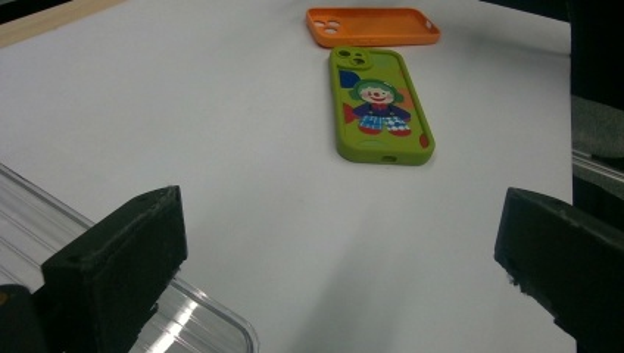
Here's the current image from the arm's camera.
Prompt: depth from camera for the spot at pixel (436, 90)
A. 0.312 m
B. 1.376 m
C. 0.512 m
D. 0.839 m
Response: A.

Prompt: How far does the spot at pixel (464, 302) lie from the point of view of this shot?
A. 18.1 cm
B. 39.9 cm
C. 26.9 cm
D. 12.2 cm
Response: A.

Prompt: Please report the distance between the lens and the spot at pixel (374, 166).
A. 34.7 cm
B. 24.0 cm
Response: B.

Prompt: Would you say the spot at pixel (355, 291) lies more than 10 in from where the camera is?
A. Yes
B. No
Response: B.

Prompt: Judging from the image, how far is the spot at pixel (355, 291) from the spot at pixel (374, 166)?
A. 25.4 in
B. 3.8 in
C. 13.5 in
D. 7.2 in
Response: B.

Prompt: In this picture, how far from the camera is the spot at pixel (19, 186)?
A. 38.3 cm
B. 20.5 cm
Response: B.

